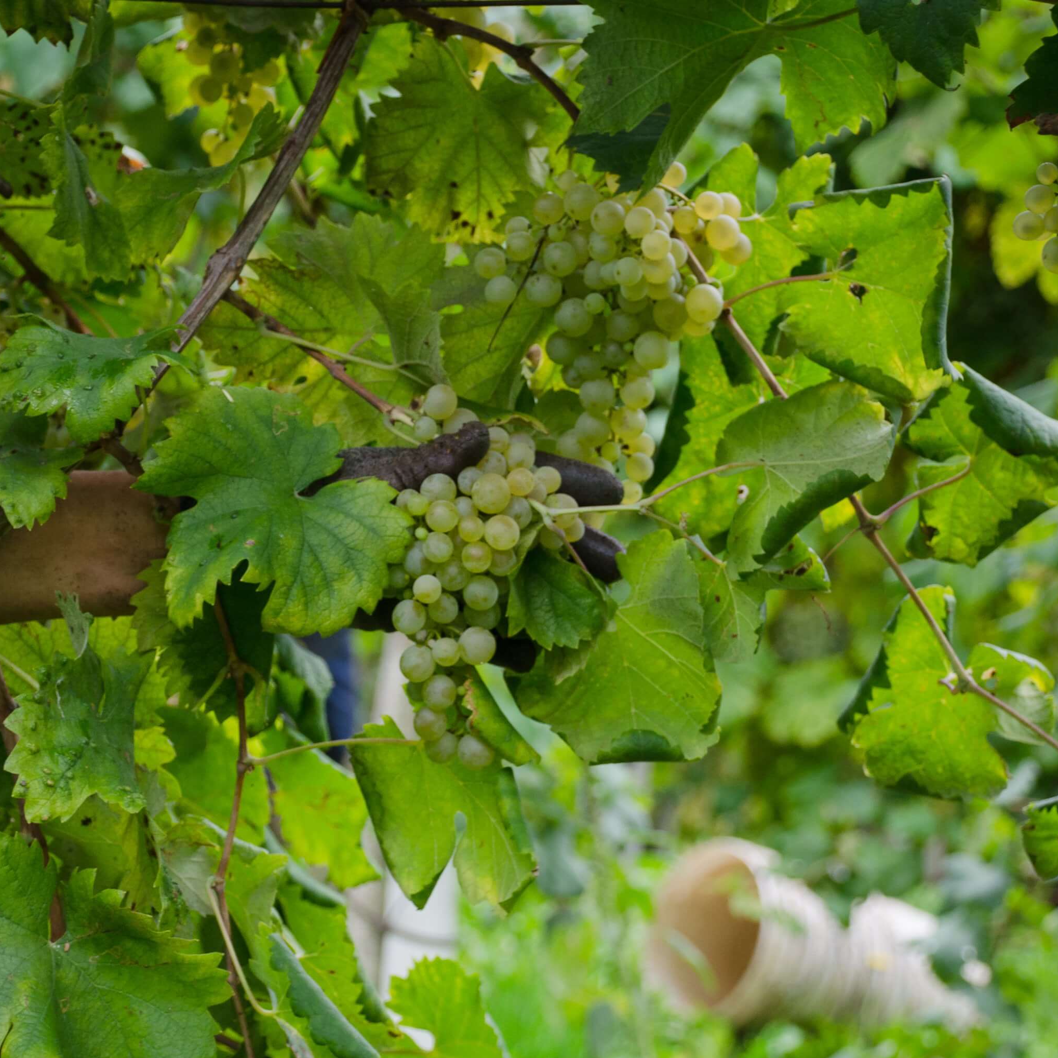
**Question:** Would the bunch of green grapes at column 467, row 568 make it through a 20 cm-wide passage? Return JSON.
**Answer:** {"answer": true}

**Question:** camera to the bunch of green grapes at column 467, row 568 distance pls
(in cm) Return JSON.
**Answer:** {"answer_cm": 96.7}

